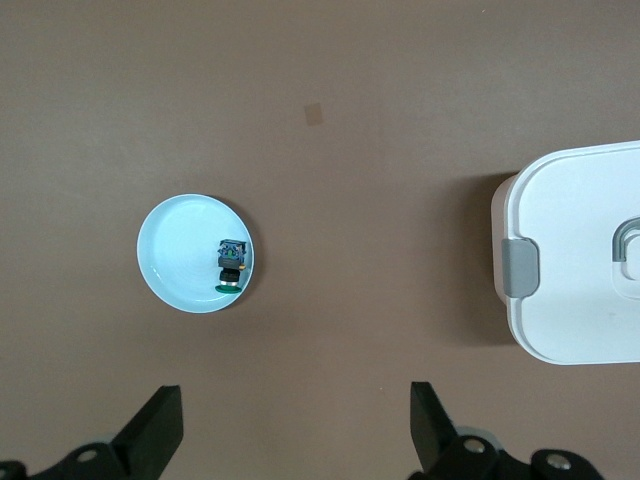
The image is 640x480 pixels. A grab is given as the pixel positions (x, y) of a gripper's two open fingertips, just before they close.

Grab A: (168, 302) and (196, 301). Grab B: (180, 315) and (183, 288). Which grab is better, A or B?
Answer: B

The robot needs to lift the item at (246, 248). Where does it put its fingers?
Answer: [[210, 253], [267, 252]]

